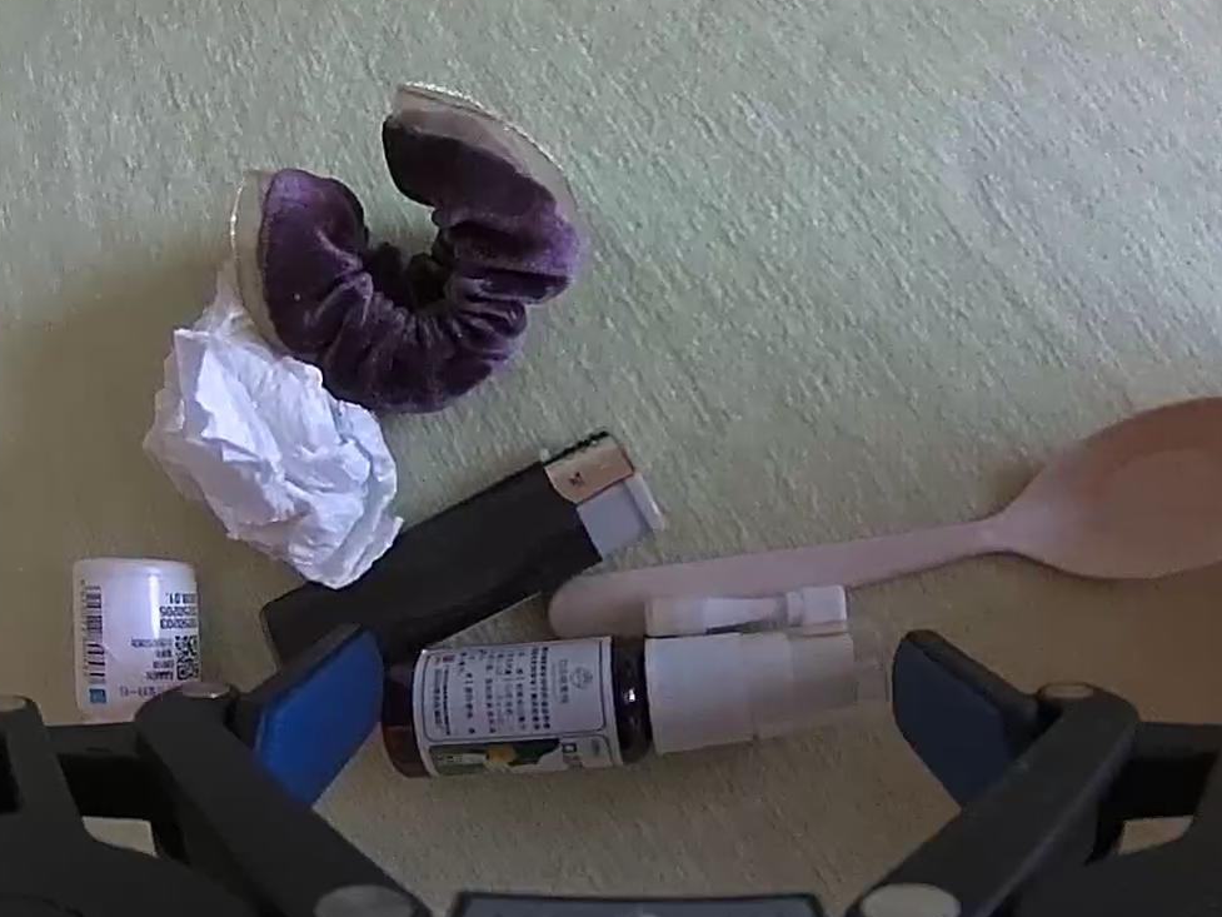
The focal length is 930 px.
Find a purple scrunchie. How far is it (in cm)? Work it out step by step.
Location: (395, 329)
Edge pixels: (302, 357), (498, 155)
Size in pixels = sqrt((498 - 302)^2 + (357 - 155)^2) = 281 px
True size ≈ 5.0 cm
Depth = focal length * true size / size in pixels = 930 * 5.0 / 281 = 16.5 cm
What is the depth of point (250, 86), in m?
0.21
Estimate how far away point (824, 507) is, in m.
0.18
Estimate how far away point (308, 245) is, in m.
0.16
